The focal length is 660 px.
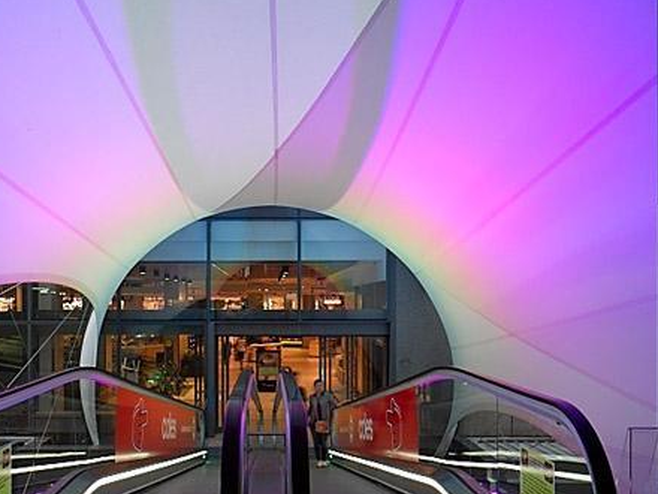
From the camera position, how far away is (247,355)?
1584cm

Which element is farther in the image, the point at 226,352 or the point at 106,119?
the point at 226,352

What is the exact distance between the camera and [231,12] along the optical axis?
253 inches

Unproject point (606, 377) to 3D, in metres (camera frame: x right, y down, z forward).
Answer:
(2.78, 1.34, 6.92)

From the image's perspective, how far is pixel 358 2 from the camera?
6.40 metres

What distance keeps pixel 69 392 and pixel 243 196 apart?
619cm

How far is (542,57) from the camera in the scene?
21.4 ft

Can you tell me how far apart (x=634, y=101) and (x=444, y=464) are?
347 cm

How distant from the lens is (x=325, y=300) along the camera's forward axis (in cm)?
1540

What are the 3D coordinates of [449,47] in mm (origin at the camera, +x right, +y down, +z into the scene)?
(1171, -1964, 6913)

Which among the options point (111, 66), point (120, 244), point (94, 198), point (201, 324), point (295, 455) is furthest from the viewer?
point (201, 324)

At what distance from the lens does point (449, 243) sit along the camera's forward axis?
37.3 ft

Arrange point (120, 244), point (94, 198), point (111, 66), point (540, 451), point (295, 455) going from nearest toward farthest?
point (295, 455) → point (540, 451) → point (111, 66) → point (94, 198) → point (120, 244)

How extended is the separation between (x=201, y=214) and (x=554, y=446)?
32.9ft

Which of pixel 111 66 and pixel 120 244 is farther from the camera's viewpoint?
pixel 120 244

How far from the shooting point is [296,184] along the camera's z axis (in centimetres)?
1184

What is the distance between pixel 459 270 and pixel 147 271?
727 centimetres

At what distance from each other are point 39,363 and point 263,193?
651 cm

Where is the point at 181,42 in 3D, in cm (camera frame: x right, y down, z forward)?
(-149, -204, 674)

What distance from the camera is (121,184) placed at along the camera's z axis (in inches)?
376

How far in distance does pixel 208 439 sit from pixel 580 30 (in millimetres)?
11557

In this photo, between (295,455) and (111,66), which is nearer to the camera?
(295,455)

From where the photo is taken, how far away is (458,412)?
1364 cm
